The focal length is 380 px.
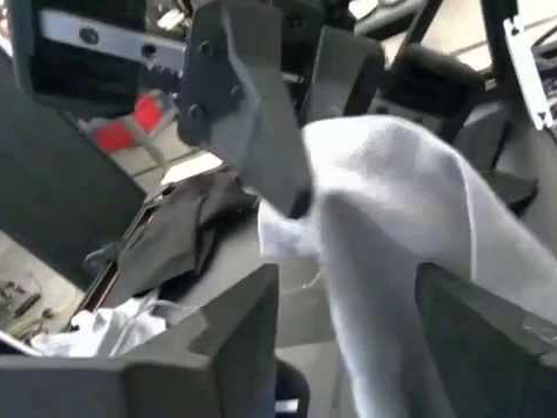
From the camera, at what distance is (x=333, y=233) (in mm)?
102

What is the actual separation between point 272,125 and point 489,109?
0.525m

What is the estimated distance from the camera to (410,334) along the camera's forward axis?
110 millimetres

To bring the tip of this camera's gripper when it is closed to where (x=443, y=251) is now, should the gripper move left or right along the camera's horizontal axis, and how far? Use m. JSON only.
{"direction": "right", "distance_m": 0.025}

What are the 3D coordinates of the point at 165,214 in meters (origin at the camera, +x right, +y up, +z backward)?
(-0.200, -0.009, -0.693)

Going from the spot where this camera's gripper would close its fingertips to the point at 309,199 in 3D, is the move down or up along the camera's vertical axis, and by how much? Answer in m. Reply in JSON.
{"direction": "up", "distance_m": 0.023}

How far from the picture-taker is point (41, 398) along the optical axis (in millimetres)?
38

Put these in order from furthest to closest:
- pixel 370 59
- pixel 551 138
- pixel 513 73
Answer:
pixel 513 73
pixel 551 138
pixel 370 59

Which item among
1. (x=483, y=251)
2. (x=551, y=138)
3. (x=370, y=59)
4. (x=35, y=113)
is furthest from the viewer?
(x=35, y=113)

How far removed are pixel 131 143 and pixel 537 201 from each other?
3364 mm

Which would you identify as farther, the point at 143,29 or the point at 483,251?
the point at 143,29

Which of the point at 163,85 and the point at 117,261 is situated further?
the point at 117,261

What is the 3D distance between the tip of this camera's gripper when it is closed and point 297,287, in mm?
356

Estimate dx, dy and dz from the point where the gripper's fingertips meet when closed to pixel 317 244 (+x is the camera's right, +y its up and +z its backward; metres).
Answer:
(-0.010, 0.010, 0.004)

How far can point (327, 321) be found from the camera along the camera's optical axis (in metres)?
0.399

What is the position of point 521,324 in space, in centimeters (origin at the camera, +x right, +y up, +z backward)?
(4.4, -2.1, -6.4)

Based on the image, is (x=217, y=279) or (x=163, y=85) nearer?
(x=163, y=85)

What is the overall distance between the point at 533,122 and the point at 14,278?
394.3 centimetres

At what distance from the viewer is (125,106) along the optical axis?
6.50 inches

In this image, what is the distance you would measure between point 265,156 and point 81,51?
0.299 feet

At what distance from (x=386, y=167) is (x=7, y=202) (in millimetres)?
1845

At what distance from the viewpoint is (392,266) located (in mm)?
104

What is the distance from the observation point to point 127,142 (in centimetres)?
331.6

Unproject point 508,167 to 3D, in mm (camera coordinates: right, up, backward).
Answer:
(278, 50, -427)

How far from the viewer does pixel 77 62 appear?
152 millimetres

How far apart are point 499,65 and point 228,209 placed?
468 millimetres

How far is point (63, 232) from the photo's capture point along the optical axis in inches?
67.88
